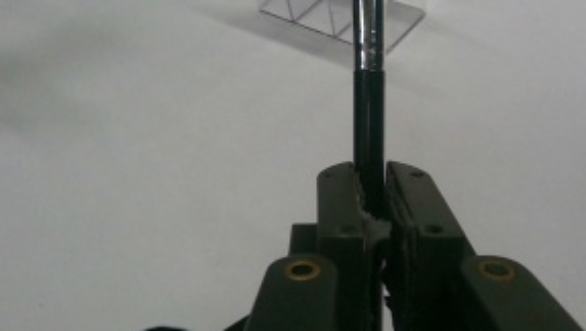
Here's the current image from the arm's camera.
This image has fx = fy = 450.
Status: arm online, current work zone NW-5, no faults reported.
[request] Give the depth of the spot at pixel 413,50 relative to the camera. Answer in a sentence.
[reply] The spot at pixel 413,50 is at a depth of 30.3 centimetres.
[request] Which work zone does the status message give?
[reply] The current work zone is NW-5.
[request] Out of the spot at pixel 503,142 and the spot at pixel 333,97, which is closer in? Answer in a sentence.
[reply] Between the spot at pixel 503,142 and the spot at pixel 333,97, the one more in the foreground is the spot at pixel 503,142.
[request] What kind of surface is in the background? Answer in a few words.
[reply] A plain, pale grey-white surface.
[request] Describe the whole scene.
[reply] A dark gripper with two jaws reaches in from the bottom of the view, with a slim dark rod that has a shiny metal section between its jaws. Behind it is a plain pale surface, and part of a clear plastic object with dividers shows at the top.
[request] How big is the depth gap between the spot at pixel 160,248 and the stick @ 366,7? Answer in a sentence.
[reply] With the stick @ 366,7 set to zero depth, the spot at pixel 160,248 sits at 16.1 centimetres.
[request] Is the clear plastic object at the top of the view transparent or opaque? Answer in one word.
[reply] Transparent
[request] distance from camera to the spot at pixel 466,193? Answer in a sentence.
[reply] The range from the camera to the spot at pixel 466,193 is 22.7 centimetres.
